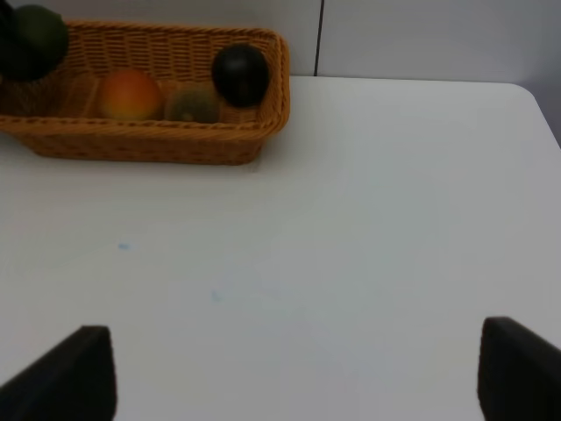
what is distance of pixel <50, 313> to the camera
39.6 centimeters.
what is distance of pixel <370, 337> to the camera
38.8 centimeters.
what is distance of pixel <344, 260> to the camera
43.6 centimeters.
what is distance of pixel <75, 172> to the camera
49.9 centimeters.
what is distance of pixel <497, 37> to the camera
57.0 centimeters.
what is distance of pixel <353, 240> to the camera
45.1 centimeters.
